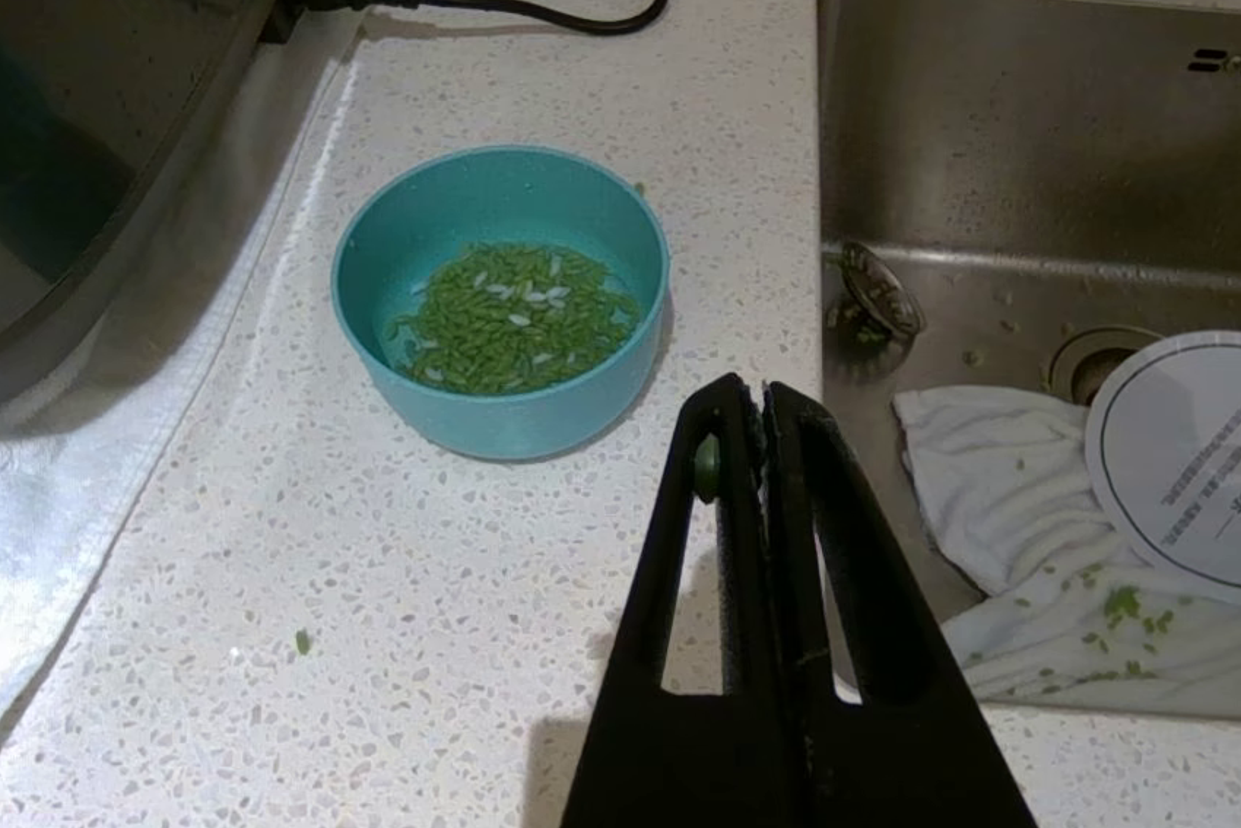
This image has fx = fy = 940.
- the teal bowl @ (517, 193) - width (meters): 0.116
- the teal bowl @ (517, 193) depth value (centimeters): 35.9
